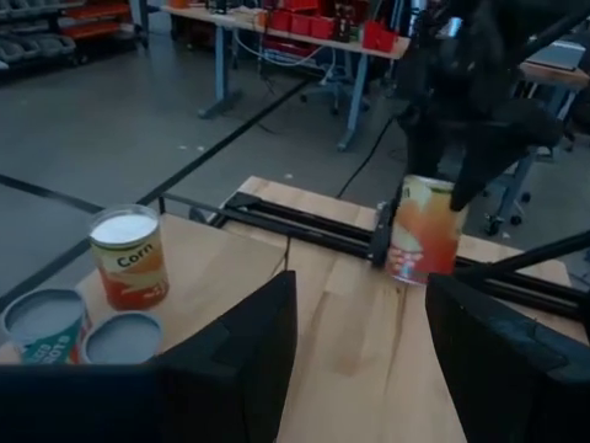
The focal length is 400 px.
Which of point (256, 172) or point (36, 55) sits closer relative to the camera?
point (256, 172)

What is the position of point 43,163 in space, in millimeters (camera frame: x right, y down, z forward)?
(-1590, -371, 2680)

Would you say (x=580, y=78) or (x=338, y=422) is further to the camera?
(x=580, y=78)

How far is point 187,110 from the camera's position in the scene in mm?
3631

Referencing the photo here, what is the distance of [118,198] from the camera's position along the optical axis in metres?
2.445

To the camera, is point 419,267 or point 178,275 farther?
point 178,275

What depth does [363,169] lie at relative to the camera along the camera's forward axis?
305.0 cm

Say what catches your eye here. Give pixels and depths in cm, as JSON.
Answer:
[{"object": "corn can", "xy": [128, 256], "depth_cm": 41.2}]

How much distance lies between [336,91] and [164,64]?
208.2cm

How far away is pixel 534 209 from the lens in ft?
8.662

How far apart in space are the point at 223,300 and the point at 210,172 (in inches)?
94.67

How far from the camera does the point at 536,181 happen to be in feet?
9.879

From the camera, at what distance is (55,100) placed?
3.500 metres

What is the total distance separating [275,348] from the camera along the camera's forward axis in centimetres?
7.9

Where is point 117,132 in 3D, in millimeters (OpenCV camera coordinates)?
(-1334, -674, 3147)

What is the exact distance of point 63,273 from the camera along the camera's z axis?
1.917m

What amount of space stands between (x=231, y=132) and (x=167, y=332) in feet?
10.005

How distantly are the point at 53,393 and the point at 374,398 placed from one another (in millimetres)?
583
